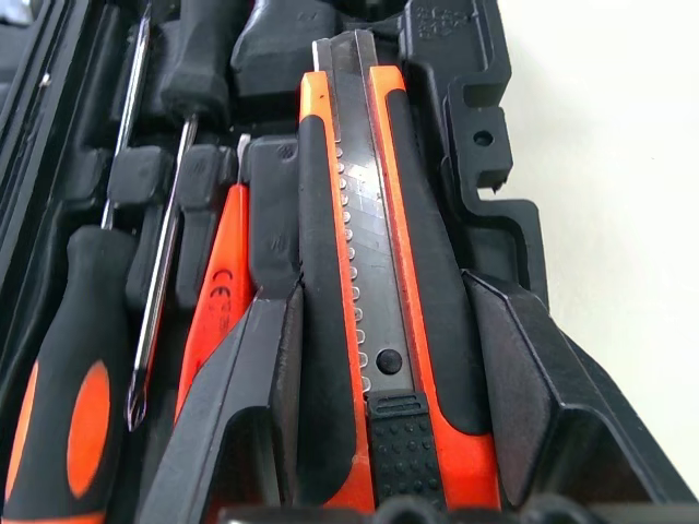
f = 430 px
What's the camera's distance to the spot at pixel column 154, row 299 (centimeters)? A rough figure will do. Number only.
12
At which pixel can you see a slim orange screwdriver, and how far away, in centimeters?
column 217, row 295, 11 cm
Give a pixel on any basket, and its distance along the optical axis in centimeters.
Not in this picture.
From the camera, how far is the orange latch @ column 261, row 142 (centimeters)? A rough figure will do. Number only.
Orange latch not found.
